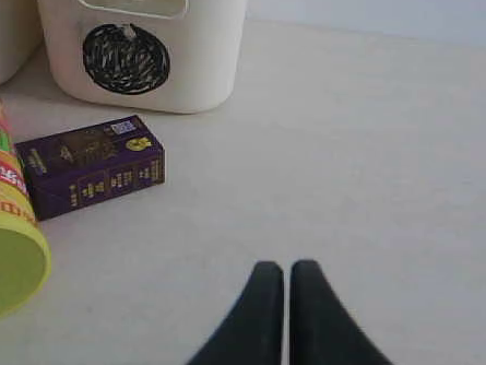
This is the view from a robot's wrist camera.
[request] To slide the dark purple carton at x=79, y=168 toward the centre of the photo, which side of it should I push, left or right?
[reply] left
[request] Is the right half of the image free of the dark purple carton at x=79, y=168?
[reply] yes
